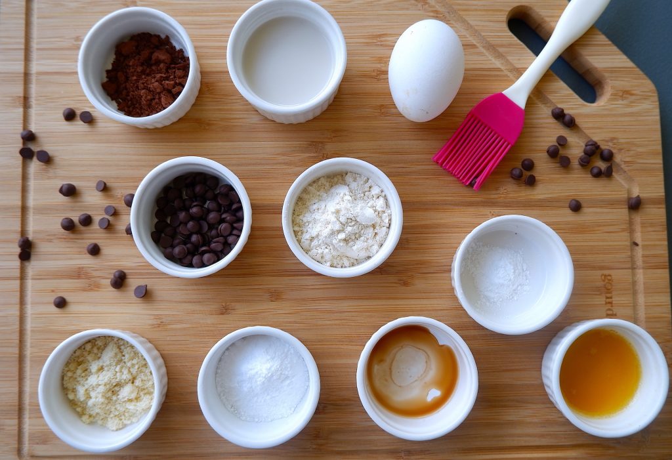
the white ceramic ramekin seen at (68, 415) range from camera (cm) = 34
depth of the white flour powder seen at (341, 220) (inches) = 13
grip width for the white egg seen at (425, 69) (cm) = 4
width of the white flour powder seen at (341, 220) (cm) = 5
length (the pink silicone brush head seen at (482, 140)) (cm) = 6
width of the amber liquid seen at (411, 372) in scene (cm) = 5
